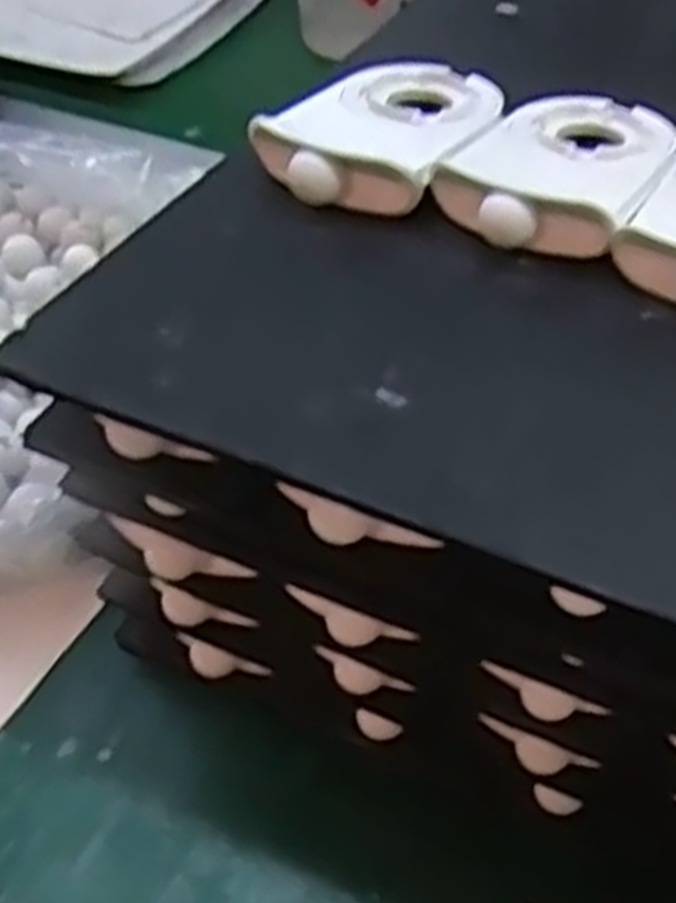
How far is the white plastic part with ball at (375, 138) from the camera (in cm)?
35.2
